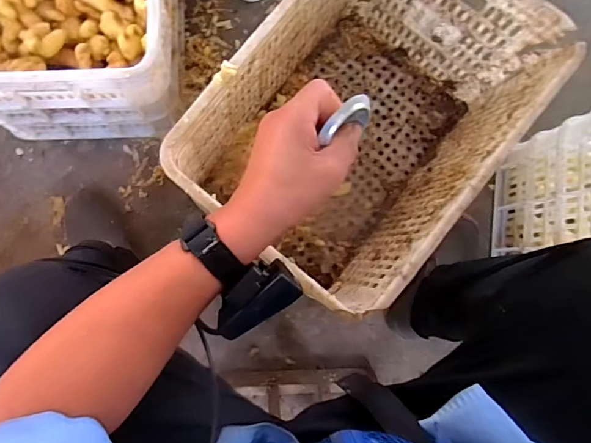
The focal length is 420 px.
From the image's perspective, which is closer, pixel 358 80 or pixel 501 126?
pixel 501 126

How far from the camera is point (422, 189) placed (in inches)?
29.65

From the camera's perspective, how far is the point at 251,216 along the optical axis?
0.31 m

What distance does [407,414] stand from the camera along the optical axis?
1.308ft

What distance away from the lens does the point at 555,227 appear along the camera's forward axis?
2.407 feet

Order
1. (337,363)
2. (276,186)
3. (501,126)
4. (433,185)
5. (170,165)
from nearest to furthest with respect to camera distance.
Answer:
(276,186)
(170,165)
(501,126)
(433,185)
(337,363)

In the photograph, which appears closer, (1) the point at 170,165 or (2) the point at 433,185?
(1) the point at 170,165

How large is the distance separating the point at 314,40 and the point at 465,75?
29.2 cm

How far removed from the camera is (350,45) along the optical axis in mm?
873

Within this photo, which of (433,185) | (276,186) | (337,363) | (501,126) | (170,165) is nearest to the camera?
(276,186)

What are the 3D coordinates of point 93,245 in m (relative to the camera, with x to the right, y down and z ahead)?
(-0.296, 0.034, 0.596)

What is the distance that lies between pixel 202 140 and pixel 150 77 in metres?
0.12

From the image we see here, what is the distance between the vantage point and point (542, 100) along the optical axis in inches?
23.43

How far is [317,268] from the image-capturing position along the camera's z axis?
2.714 ft

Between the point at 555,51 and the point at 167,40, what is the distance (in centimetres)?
58.3

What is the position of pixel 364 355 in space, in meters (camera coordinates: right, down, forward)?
(0.128, 0.256, 0.843)

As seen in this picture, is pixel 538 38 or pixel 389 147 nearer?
pixel 538 38

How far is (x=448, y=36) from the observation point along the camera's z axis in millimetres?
748

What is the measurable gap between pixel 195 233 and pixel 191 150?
1.115ft

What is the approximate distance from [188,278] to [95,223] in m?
0.53

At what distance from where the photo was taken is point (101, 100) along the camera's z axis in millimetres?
637

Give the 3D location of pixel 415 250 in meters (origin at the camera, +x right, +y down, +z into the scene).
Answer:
(0.153, 0.037, 0.567)

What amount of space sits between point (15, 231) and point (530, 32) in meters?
0.94
